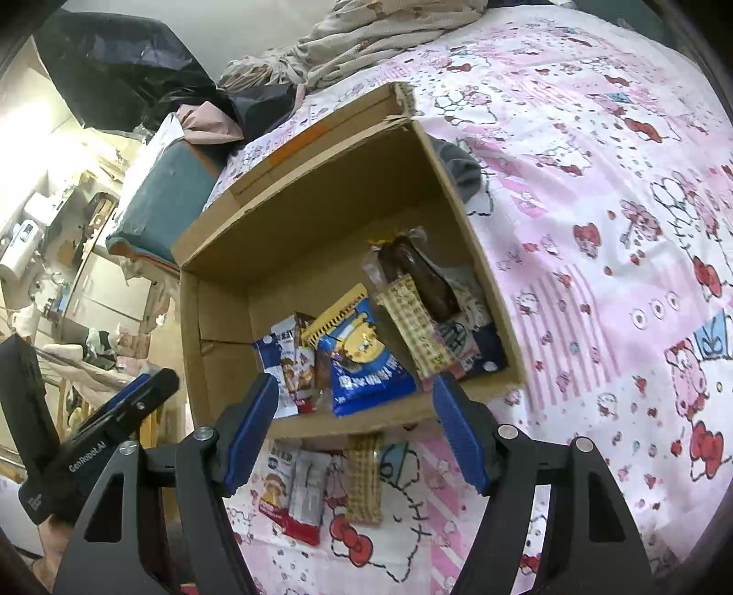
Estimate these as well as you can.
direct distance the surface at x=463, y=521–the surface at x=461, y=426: 165 mm
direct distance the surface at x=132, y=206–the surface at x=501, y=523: 751 mm
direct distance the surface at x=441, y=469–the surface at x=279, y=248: 264 mm
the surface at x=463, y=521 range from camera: 161 mm
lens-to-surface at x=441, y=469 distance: 193 mm
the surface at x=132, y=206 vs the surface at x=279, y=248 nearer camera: the surface at x=279, y=248
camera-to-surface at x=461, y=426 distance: 78 mm
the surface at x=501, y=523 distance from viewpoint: 40 mm
